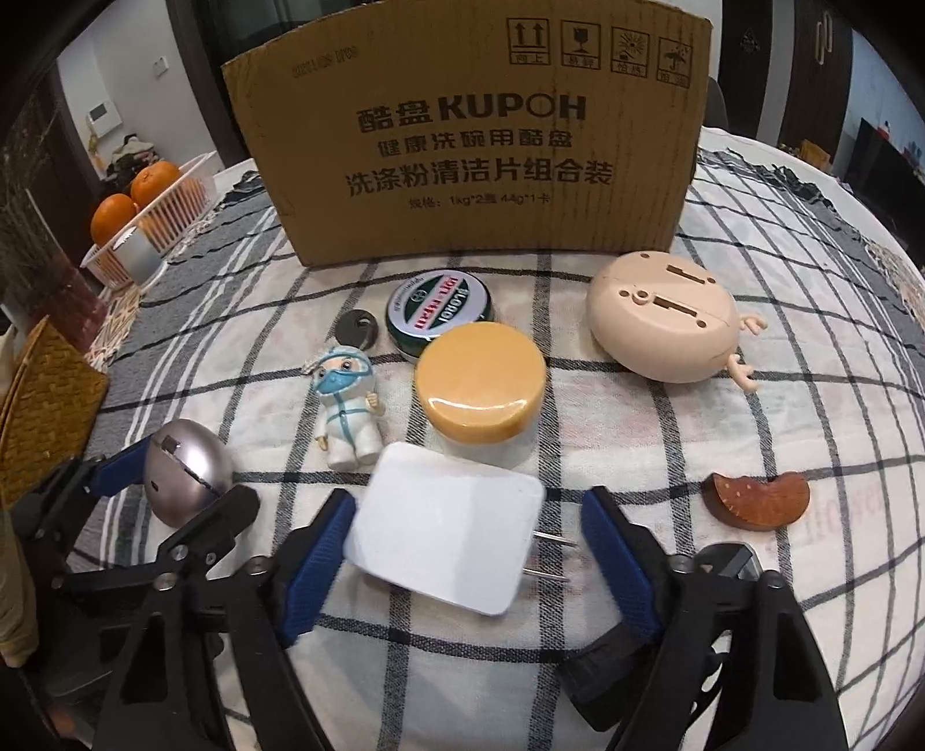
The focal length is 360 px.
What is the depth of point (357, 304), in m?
0.184
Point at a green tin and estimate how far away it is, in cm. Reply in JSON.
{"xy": [441, 312], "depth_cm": 14.7}
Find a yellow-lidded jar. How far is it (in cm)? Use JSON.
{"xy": [479, 387], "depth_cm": 10.2}
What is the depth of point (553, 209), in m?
0.159
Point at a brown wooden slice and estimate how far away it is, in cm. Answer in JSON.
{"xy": [758, 499], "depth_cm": 9.8}
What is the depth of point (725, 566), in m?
0.076
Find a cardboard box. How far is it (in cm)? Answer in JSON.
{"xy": [468, 133], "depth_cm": 12.5}
